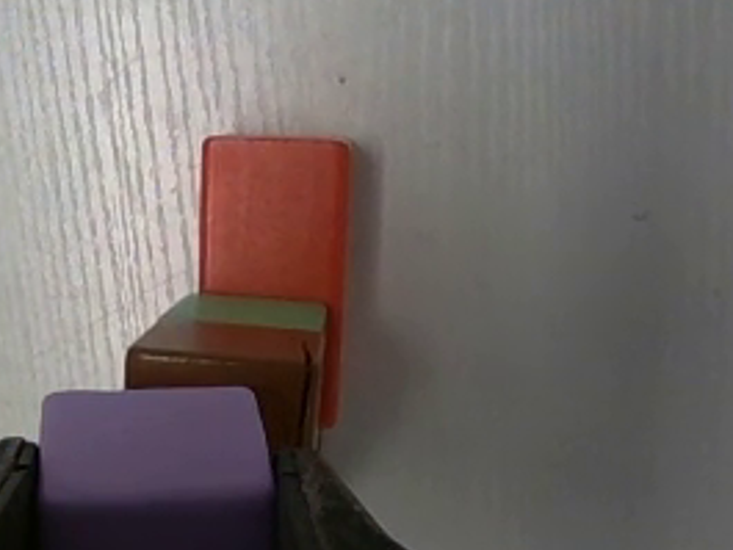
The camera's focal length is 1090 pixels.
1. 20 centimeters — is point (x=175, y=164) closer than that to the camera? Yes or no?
no
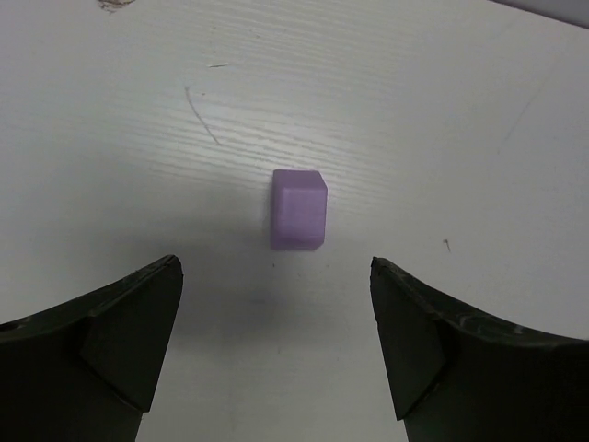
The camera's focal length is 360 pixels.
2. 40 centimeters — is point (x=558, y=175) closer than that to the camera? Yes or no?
yes
